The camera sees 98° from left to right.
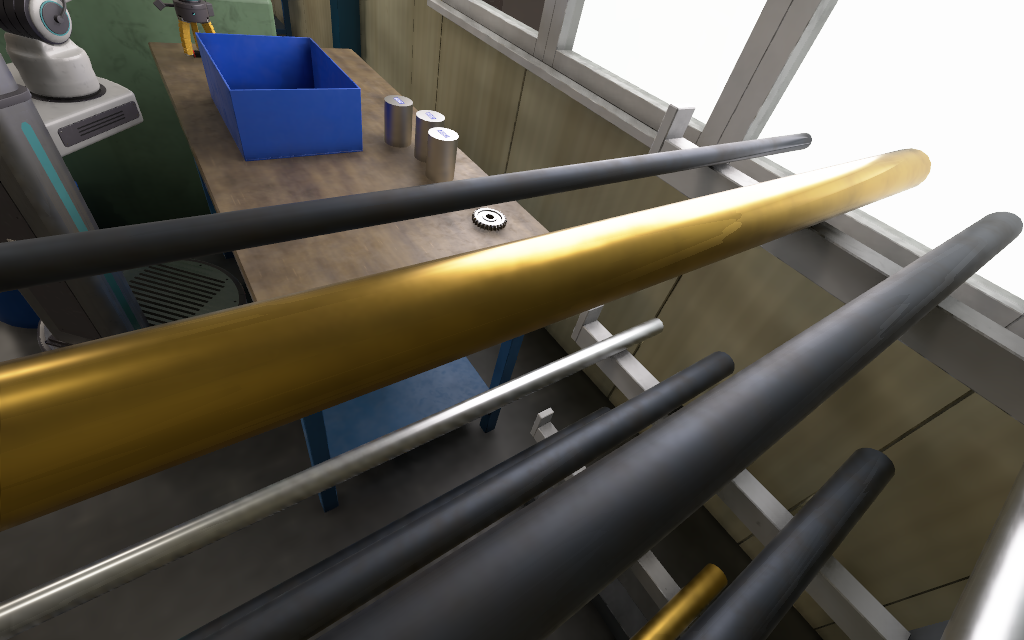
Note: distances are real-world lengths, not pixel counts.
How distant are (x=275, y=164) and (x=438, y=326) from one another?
1108mm

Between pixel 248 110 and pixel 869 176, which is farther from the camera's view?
pixel 248 110

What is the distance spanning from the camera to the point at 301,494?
63.4 cm

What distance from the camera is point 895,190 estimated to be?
67.8cm

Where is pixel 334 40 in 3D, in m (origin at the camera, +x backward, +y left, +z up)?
(-2.958, 1.180, 1.858)

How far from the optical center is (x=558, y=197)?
1.838 m

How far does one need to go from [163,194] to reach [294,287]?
167.5cm

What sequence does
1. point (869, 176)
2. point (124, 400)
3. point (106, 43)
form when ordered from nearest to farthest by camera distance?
point (124, 400)
point (869, 176)
point (106, 43)

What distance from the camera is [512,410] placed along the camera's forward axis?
1.808m

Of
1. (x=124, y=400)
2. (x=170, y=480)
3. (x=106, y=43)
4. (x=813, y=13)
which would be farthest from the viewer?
(x=106, y=43)

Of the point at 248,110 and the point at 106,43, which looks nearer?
the point at 248,110

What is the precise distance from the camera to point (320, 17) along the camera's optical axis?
344.5 centimetres

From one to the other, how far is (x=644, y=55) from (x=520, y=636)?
5427 millimetres

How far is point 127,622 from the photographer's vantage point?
112.5cm

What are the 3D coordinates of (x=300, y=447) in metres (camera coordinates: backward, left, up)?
(-1.529, 0.727, -0.438)

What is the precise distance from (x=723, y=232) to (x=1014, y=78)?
152.67 inches

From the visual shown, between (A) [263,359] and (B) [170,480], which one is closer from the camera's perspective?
(A) [263,359]

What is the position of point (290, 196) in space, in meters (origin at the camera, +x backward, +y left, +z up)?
(-1.049, 0.522, 0.291)

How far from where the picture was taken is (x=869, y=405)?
3.689 ft

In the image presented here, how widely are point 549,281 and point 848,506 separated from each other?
785 mm

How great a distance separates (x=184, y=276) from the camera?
164.0cm

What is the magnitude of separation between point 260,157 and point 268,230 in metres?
0.960

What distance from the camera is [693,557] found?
5.013 ft
